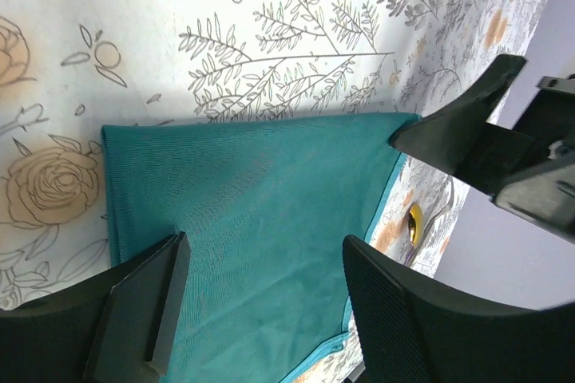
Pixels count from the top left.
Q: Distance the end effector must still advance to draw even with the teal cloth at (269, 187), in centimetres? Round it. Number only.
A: 4
